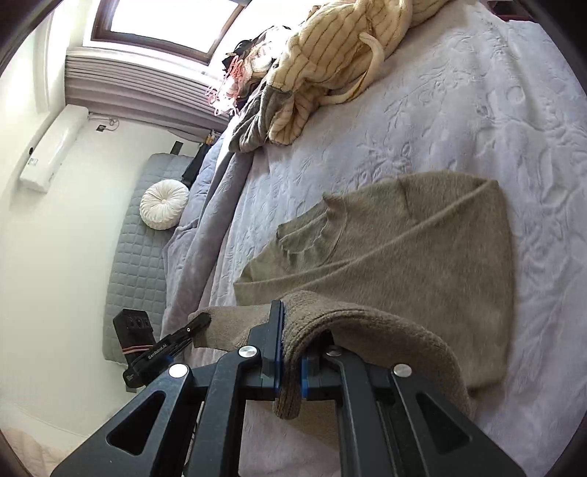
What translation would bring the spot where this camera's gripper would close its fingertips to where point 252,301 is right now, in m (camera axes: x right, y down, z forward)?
(-0.071, 0.060, 0.294)

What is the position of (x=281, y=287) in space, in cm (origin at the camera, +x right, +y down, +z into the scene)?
(-1.2, 5.8, 35.3)

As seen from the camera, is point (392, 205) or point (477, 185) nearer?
point (477, 185)

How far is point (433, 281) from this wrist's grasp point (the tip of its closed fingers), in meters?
0.122

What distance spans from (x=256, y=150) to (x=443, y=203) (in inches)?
23.96

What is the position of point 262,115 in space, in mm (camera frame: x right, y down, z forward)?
(-57, -288, 415)

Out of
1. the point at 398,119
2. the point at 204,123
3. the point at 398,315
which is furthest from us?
the point at 204,123

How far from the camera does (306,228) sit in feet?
1.057

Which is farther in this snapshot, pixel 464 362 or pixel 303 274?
pixel 303 274

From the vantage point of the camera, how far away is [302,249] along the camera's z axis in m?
0.326

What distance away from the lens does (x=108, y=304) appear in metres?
1.074

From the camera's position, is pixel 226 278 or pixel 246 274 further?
pixel 226 278

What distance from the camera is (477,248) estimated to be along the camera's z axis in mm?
127

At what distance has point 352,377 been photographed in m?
0.064

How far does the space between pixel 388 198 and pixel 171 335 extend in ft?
1.043

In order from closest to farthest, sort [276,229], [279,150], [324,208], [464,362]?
1. [464,362]
2. [324,208]
3. [276,229]
4. [279,150]

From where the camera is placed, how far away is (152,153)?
66.33 inches

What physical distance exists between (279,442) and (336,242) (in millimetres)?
304

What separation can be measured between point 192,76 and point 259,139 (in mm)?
1505

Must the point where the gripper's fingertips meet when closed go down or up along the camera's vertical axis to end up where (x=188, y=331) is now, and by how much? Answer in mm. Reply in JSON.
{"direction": "down", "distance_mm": 78}

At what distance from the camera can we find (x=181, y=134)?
1.881m

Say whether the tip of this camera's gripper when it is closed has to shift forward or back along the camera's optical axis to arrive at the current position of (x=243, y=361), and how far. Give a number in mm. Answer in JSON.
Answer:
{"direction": "back", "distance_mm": 55}

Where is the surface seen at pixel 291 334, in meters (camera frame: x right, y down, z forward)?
(0.001, 0.034, 0.089)

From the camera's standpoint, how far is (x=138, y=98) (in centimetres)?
131.7

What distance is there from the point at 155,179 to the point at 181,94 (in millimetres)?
775

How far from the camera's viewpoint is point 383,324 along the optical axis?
0.087 metres

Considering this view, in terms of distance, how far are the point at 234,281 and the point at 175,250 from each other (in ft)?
2.910
